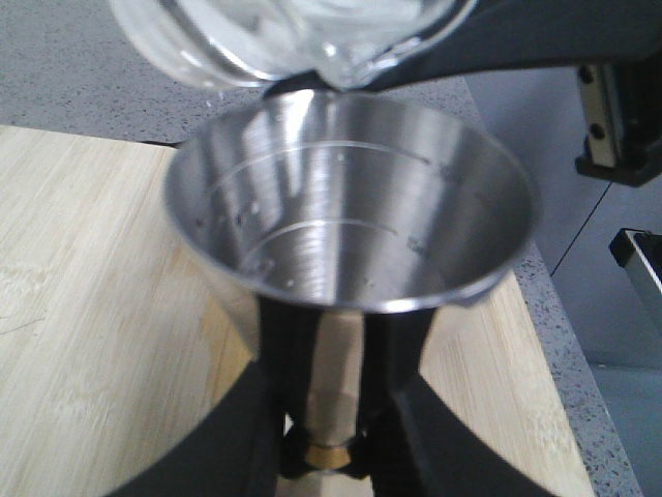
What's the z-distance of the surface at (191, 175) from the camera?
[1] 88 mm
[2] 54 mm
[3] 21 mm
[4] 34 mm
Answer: 1
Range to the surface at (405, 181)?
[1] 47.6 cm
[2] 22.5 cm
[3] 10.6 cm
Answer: 3
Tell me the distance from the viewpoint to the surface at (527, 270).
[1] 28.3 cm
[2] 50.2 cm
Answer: 1
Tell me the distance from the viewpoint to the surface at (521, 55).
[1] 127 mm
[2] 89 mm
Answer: 2
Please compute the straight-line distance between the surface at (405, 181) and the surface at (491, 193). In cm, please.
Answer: 2.0 cm
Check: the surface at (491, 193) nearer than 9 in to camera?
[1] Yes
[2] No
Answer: 1
